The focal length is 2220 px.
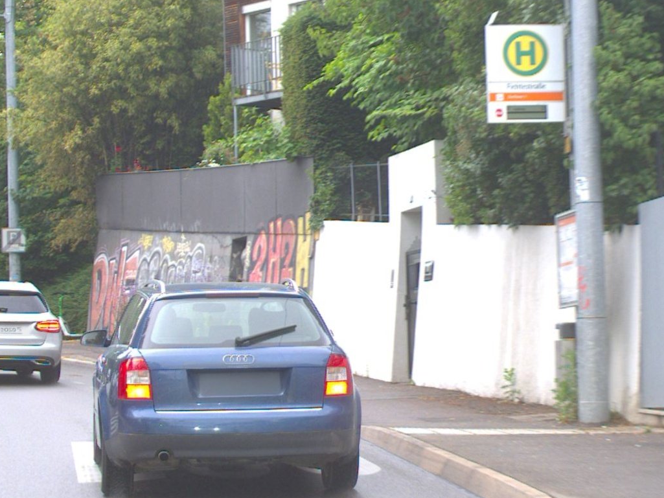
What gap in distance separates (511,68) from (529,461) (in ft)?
19.1

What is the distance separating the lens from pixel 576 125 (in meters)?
20.7

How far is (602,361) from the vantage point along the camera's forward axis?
19892 millimetres

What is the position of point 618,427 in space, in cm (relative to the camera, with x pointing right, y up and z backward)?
(257, -160, -1991)

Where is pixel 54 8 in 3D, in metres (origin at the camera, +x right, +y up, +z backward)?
(-6.92, 5.96, -55.41)

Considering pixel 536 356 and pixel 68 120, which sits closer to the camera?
pixel 536 356

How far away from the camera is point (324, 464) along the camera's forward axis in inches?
542

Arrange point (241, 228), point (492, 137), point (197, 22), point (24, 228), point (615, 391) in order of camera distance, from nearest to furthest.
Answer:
1. point (615, 391)
2. point (492, 137)
3. point (241, 228)
4. point (197, 22)
5. point (24, 228)

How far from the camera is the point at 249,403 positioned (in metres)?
13.7

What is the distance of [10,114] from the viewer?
185 ft

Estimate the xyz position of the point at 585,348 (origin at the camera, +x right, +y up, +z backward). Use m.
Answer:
(2.36, -0.92, -20.66)

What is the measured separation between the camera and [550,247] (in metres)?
23.8

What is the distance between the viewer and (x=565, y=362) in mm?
22878

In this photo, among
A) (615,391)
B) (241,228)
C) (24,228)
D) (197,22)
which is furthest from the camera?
(24,228)

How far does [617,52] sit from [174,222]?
2600cm

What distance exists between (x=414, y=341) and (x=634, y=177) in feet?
30.9

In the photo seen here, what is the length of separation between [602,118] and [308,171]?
1590 cm

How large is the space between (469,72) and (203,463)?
12922mm

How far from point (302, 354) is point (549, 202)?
997 cm

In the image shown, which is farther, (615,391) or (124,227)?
(124,227)

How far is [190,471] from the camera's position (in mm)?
13897

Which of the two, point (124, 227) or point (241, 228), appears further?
point (124, 227)

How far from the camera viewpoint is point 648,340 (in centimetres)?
2008
